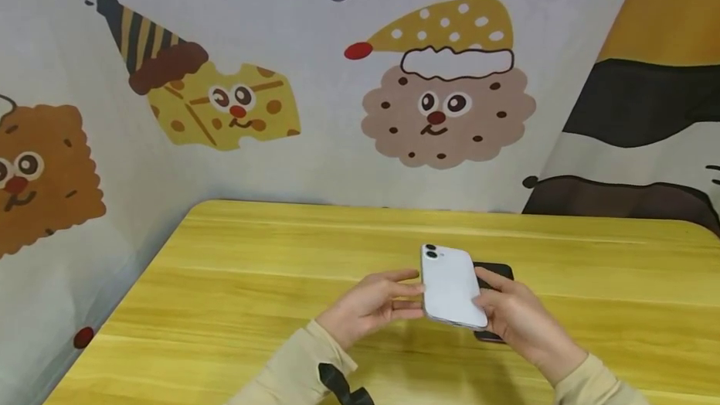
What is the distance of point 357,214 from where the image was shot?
0.73 metres

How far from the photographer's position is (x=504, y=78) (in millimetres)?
537

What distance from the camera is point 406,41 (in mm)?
495

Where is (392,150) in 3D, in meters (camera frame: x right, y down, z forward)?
(0.058, -0.104, 0.643)

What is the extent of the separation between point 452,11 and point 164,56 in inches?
17.66

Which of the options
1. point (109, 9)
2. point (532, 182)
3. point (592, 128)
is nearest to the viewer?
point (109, 9)

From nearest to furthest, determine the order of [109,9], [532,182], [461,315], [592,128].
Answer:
[461,315] < [109,9] < [592,128] < [532,182]

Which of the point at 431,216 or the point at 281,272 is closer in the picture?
the point at 281,272

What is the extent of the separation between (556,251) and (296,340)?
0.49 m

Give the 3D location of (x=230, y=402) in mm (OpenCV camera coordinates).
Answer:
(-125, 213, 357)

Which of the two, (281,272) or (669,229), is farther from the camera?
(669,229)

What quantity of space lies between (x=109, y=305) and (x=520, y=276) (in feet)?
2.28

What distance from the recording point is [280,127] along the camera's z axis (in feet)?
2.13

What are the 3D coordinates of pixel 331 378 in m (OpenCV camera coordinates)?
(-0.028, 0.189, 0.360)

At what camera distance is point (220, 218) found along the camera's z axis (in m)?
0.73

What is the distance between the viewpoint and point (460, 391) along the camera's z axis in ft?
1.54

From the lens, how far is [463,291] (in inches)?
17.46

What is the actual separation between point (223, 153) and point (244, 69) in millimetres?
209

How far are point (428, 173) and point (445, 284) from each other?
28.7cm

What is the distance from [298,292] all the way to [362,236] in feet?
0.54

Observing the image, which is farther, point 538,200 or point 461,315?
point 538,200

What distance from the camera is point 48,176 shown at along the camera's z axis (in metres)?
0.47

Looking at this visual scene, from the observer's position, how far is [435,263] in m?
0.48
